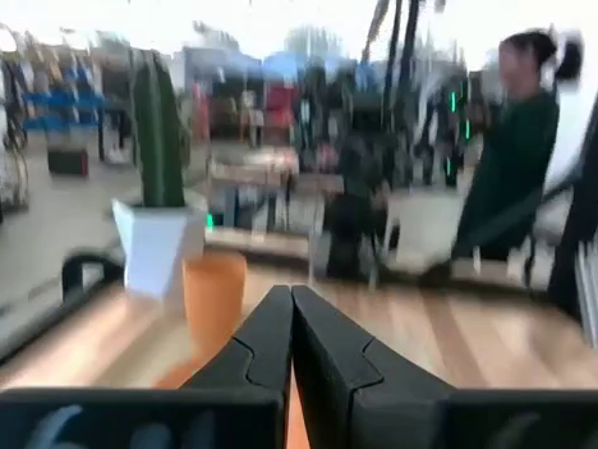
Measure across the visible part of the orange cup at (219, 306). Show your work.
Real size: about 7.0 cm
Endpoints: (184, 306), (242, 306)
Apparent size = 242 - 184 = 58 px
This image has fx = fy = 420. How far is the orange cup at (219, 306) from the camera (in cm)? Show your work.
Depth = focal length * real size / apparent size = 420 * 7.0 / 58 = 50.7 cm
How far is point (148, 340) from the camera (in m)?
0.51
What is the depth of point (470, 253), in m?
0.70
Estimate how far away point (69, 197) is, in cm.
455.3
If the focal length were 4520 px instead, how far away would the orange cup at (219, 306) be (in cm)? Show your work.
Depth = focal length * real size / apparent size = 4520 * 7.0 / 58 = 545.5 cm
